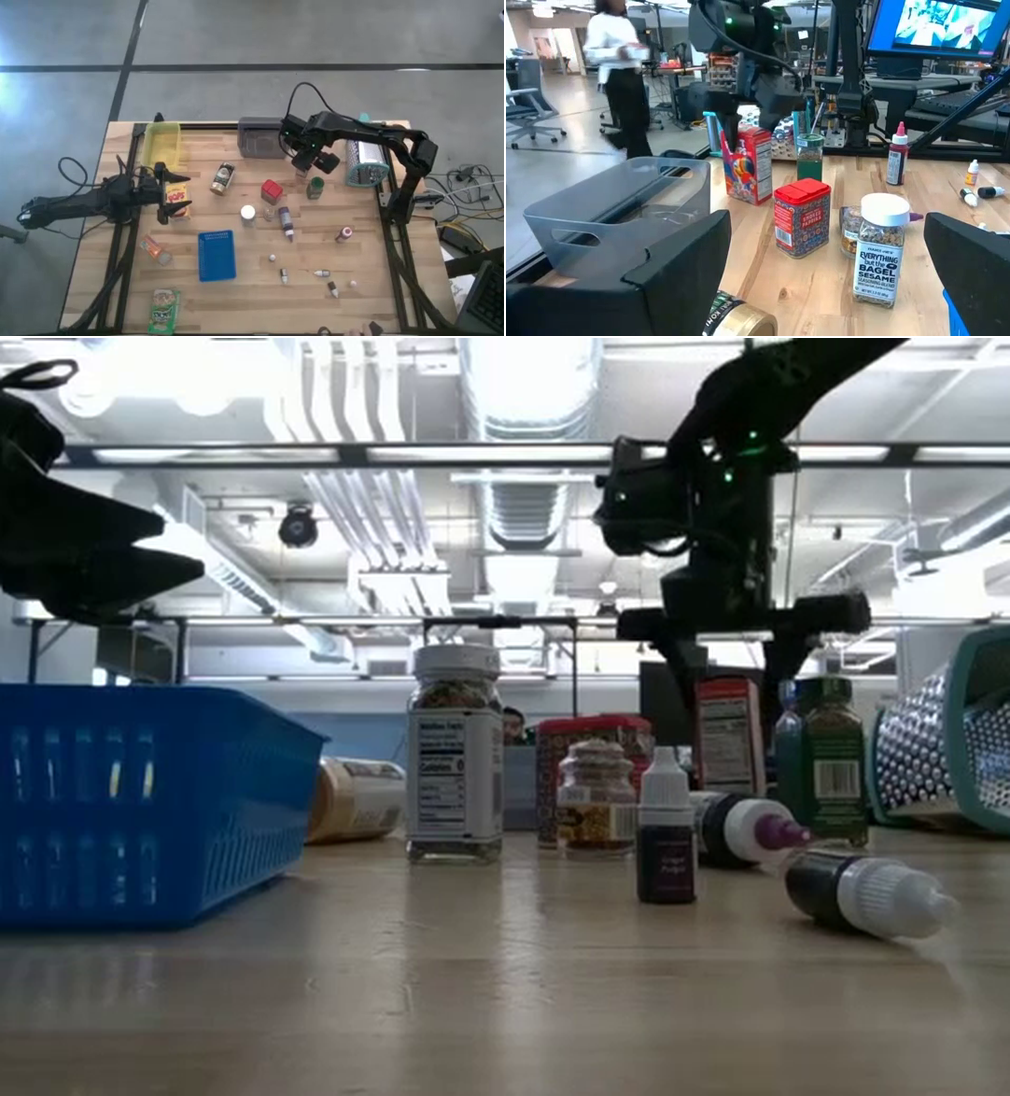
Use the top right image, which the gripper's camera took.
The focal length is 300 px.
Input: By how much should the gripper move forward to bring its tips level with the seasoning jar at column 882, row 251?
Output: 16.3 centimetres
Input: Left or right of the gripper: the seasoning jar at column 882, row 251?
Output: Right
